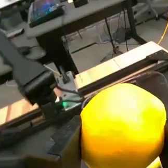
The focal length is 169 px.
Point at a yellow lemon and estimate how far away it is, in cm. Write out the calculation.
Position in the image: (122, 127)
Opposite edges: (81, 130), (164, 130)
Apparent size = 164 - 81 = 83 px
Actual size ≈ 4.2 cm
Depth = focal length · actual size / apparent size = 169 · 4.2 / 83 = 8.6 cm
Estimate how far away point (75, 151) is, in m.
0.069
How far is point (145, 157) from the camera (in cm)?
8.1
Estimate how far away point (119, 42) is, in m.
2.456
